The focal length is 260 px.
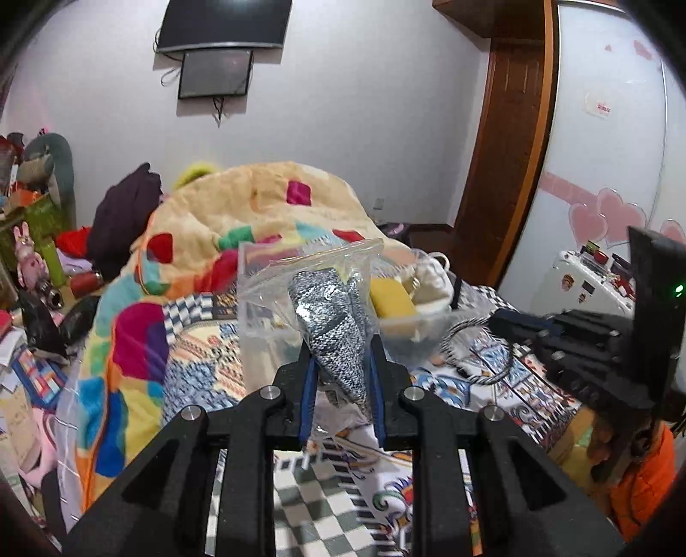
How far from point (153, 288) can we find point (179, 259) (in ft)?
0.404

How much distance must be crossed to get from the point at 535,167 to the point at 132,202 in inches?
66.79

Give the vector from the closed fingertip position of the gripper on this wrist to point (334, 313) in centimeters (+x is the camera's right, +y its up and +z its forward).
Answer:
(-0.4, 1.7, -0.5)

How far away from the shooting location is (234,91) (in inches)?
42.75

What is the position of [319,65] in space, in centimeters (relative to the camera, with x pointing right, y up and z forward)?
(-15.2, 129.4, 123.2)

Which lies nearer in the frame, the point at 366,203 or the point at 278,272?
the point at 278,272

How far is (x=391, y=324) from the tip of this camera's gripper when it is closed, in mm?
83

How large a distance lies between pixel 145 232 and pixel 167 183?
93.4 centimetres

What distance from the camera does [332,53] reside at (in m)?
1.208

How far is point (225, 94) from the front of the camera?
3.517 feet

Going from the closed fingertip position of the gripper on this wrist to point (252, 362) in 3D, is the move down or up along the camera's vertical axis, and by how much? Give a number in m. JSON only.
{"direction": "down", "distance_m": 0.027}

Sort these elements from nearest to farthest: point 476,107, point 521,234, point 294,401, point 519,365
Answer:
point 294,401 → point 519,365 → point 521,234 → point 476,107

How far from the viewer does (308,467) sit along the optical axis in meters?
0.151

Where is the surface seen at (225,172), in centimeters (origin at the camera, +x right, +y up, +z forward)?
(-38.8, 33.9, 75.4)

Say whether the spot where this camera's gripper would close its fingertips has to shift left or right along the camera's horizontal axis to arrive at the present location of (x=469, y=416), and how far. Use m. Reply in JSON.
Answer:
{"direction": "right", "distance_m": 0.041}

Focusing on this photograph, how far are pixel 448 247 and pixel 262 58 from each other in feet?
6.734

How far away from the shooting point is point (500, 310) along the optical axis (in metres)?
0.186

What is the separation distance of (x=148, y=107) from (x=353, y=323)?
66.51 inches

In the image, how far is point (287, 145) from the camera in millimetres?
1477

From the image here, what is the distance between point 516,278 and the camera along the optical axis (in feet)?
4.113

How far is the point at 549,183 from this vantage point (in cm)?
97.2

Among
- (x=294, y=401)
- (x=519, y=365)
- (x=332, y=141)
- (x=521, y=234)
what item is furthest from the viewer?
(x=332, y=141)

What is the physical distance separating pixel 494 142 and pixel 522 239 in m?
1.120

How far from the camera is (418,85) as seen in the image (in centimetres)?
153.5

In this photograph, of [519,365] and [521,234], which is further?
[521,234]

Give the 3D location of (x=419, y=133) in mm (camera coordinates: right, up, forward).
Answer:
(589, 1113, 1785)
